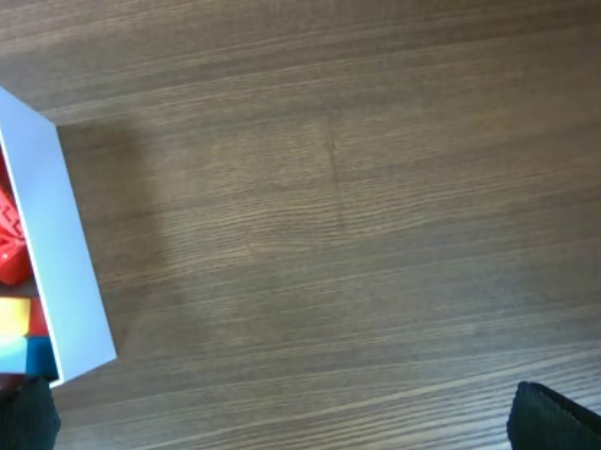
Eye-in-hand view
Question: distance from camera to pixel (343, 75)?
A) 67 centimetres
B) 38 centimetres
Answer: B) 38 centimetres

Question: What is the depth value of pixel (301, 384)?
A) 77 centimetres
B) 35 centimetres
Answer: B) 35 centimetres

Question: How far from the camera would you say pixel (319, 180) is?
A) 37 centimetres
B) 68 centimetres
C) 11 centimetres
D) 20 centimetres
Answer: A) 37 centimetres

Question: I want to know how far pixel (103, 74) is from the camera.
A) 72 centimetres
B) 37 centimetres
C) 19 centimetres
D) 10 centimetres
Answer: B) 37 centimetres

Question: Length of the straight line joining pixel (513, 120) and pixel (301, 384)?
A) 128 centimetres
B) 76 centimetres
C) 45 centimetres
D) 27 centimetres
Answer: D) 27 centimetres

Question: In this picture, how far from the camera is pixel (61, 0)?
A) 10 centimetres
B) 19 centimetres
C) 5 centimetres
D) 38 centimetres
Answer: D) 38 centimetres

Question: For this image, determine the depth of pixel (513, 120).
A) 68 centimetres
B) 39 centimetres
Answer: B) 39 centimetres

Question: Estimate how far from the lens pixel (177, 7) is.
A) 38 centimetres
B) 72 centimetres
Answer: A) 38 centimetres

